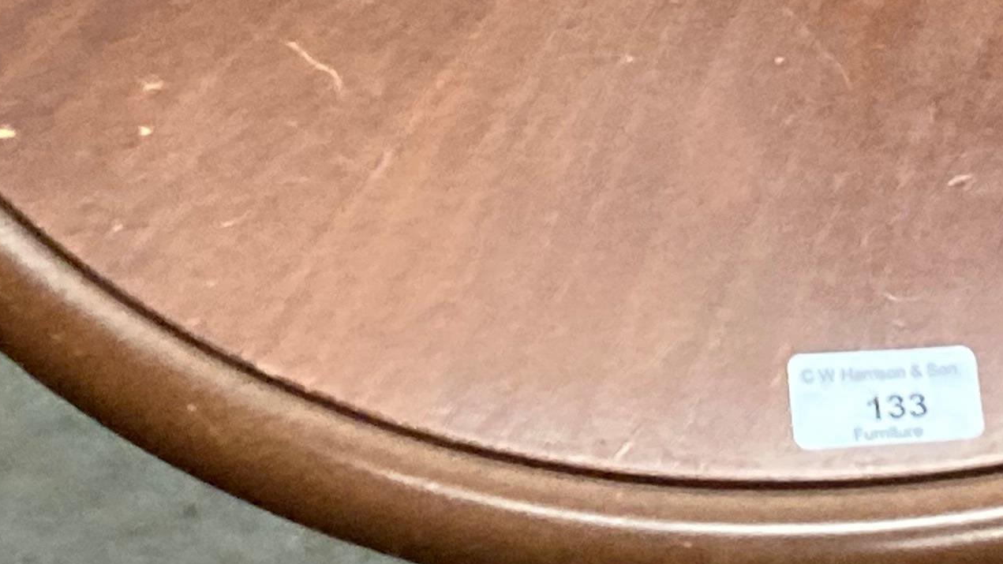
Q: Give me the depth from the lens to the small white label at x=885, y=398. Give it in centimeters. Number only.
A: 98.8
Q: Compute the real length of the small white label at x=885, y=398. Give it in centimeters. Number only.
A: 4.2
